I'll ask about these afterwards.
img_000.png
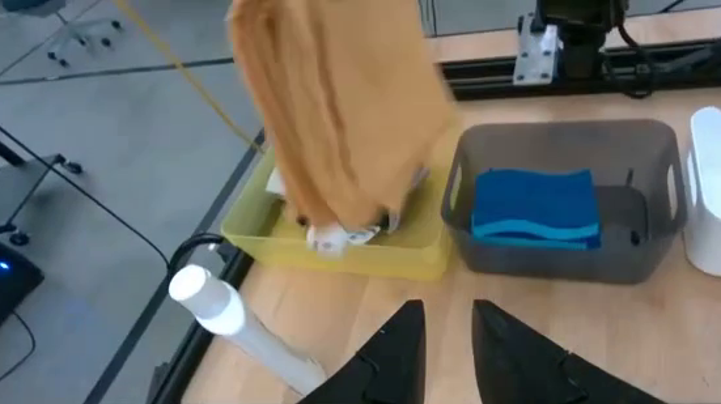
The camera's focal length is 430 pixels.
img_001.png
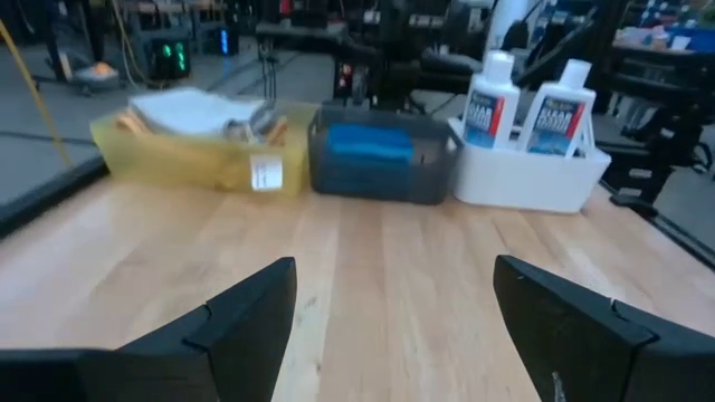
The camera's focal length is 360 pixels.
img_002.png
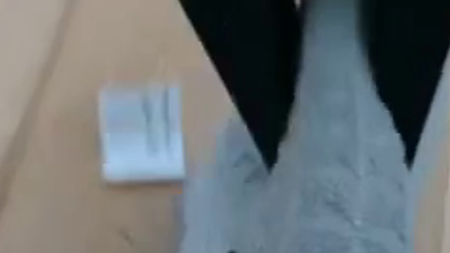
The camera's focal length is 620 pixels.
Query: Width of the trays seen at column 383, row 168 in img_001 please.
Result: 0.178 meters
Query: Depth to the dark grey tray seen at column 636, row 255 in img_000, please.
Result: 0.344 meters
